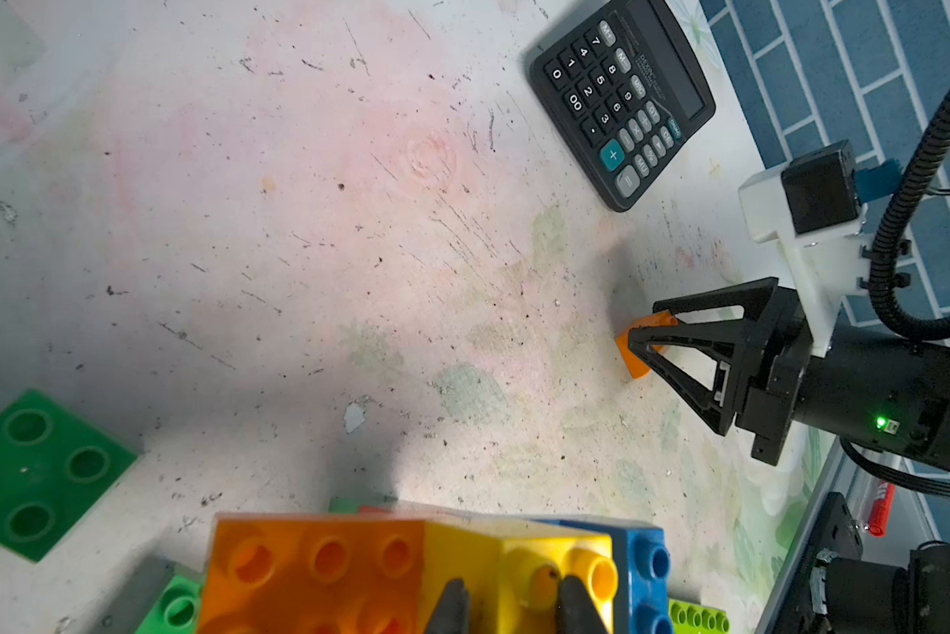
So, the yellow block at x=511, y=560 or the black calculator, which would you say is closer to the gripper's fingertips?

yellow block

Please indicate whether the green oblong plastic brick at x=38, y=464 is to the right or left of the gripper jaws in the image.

left

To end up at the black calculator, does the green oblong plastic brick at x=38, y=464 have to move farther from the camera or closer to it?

farther

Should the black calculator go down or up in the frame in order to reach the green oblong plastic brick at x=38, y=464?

down

